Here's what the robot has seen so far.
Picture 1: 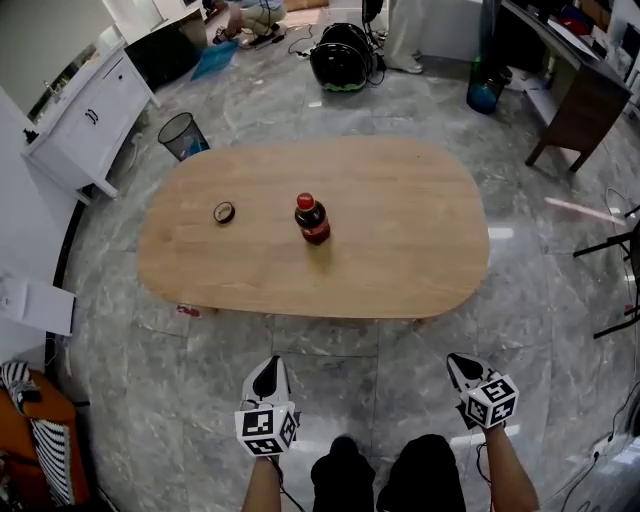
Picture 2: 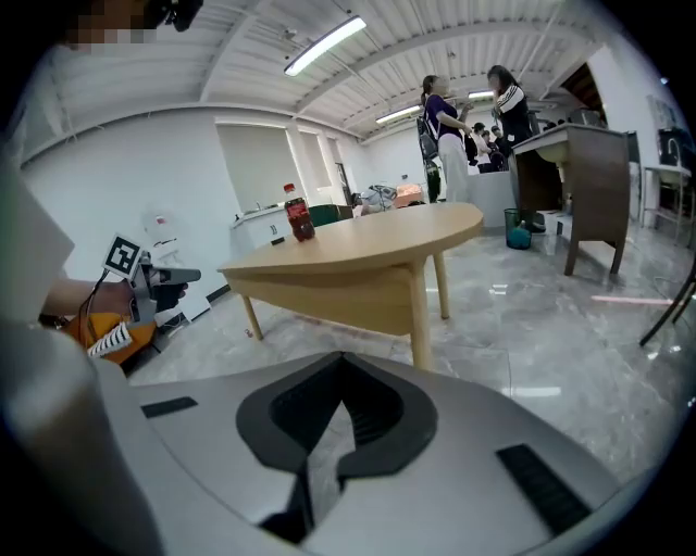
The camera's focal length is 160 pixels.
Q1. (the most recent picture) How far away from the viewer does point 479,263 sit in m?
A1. Around 0.896 m.

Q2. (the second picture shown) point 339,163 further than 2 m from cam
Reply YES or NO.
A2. YES

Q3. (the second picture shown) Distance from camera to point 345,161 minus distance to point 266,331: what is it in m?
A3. Estimated 3.239 m.

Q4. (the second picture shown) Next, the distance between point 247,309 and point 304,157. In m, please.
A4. Roughly 3.444 m in a straight line.

